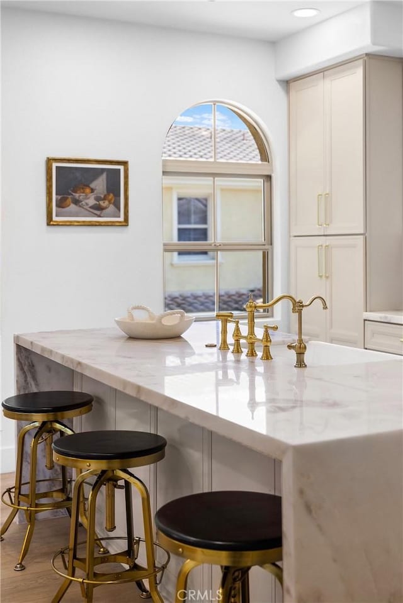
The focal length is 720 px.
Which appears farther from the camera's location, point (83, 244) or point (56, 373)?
point (83, 244)

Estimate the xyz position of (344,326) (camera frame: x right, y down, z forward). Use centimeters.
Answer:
(96, 16, 478)

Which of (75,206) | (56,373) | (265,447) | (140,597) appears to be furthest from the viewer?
(75,206)

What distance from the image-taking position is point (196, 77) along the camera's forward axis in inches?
195

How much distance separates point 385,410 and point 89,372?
1.16 metres

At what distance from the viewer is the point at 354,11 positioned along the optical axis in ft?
14.6

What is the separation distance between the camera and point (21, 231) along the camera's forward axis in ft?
14.6

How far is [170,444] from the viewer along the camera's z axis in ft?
8.21

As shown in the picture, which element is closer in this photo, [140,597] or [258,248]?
[140,597]

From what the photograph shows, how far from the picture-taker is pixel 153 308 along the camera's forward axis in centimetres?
488

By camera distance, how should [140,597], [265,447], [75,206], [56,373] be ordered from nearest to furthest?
[265,447], [140,597], [56,373], [75,206]

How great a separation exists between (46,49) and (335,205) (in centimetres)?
212

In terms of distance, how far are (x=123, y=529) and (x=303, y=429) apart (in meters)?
1.67

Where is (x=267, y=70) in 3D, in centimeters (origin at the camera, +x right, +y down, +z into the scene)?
(48, -169, 520)

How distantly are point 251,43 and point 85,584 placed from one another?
3.99 meters

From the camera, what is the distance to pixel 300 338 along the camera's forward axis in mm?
2422

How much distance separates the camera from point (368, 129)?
15.0 ft

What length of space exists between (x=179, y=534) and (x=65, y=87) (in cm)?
358

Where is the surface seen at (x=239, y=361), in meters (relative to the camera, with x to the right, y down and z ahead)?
(0.14, 0.22, 2.58)

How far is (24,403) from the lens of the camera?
305cm

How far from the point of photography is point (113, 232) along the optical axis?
15.5 feet

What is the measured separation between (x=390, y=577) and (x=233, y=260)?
3.91m
